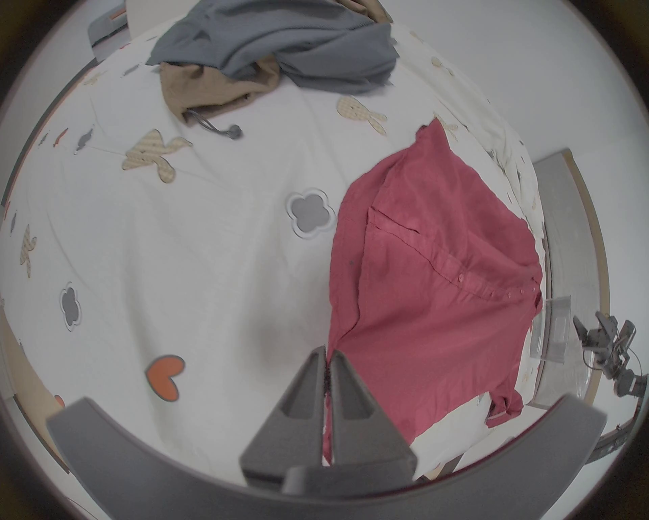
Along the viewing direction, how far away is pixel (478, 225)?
That's 0.198m.

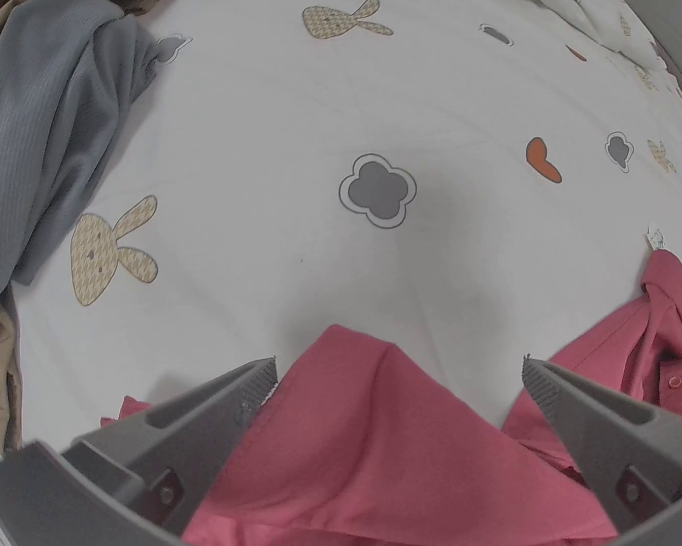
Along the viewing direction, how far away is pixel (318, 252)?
That's 0.147m.

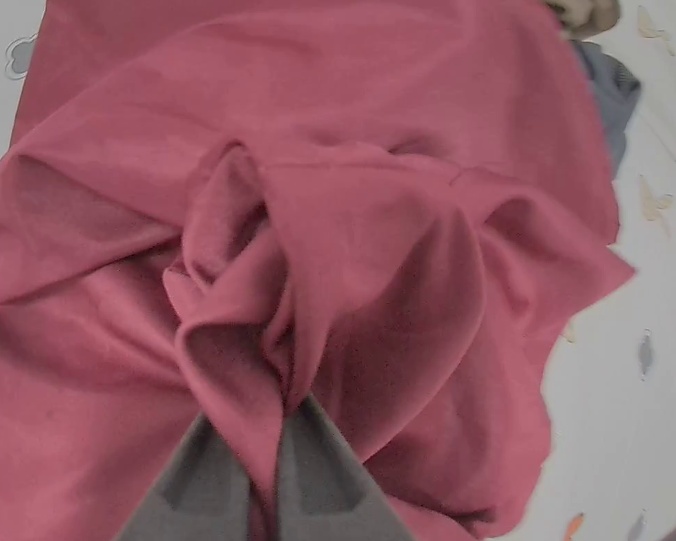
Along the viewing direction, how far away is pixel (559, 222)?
That's 0.119m.

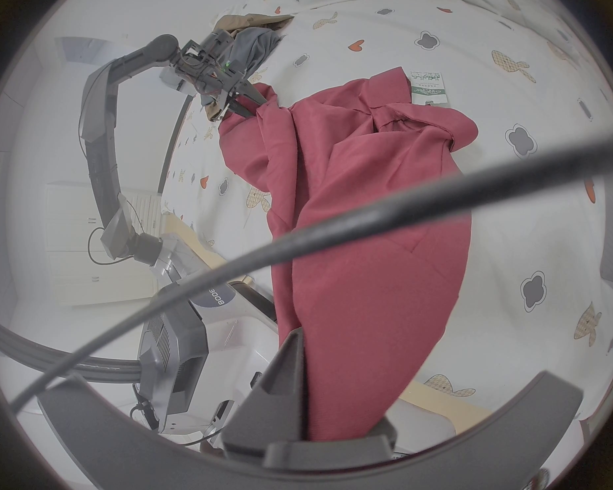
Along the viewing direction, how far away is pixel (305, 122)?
That's 0.180m.

